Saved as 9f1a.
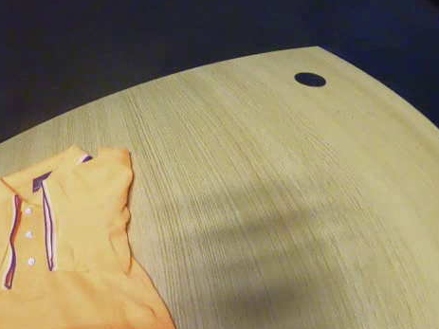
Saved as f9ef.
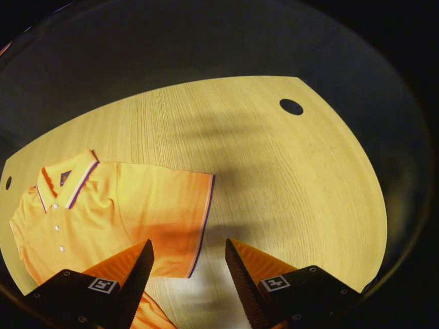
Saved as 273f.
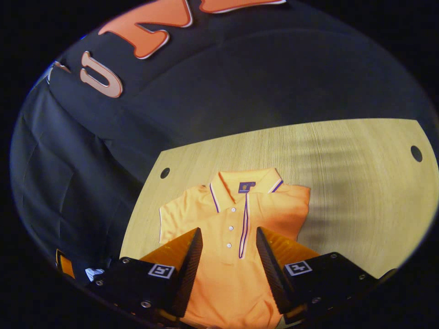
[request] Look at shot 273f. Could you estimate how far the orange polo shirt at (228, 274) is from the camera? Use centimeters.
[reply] 19.0 centimeters
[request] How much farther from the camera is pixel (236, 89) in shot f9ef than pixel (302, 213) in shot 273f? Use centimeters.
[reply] 10.7 centimeters
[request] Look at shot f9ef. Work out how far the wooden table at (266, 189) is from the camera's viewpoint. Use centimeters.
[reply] 19.9 centimeters
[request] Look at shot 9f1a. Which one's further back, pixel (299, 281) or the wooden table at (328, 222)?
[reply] The wooden table at (328, 222)
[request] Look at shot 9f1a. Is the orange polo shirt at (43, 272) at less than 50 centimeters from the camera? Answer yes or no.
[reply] Yes
